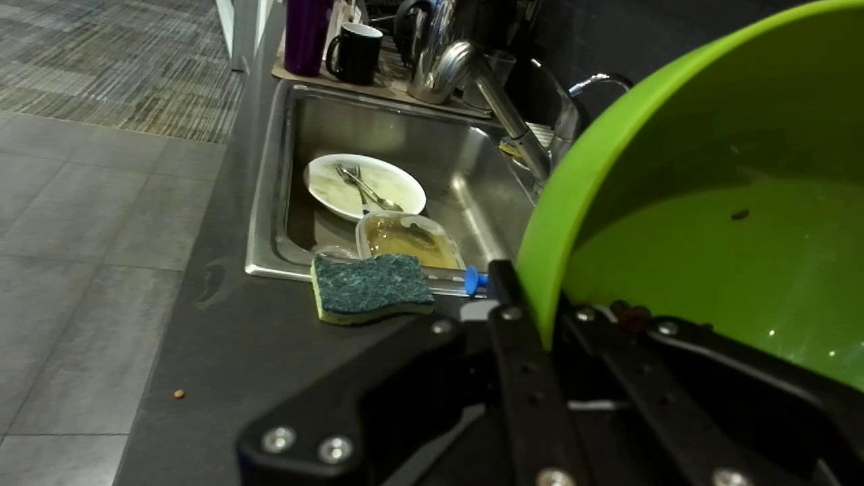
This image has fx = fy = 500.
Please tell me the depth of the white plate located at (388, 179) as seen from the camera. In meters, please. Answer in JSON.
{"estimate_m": 0.923}

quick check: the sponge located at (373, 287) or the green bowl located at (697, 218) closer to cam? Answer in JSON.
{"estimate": "green bowl"}

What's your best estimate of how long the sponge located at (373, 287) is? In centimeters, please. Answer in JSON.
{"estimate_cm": 10.8}

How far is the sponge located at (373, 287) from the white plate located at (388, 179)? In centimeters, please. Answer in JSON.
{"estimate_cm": 48.8}

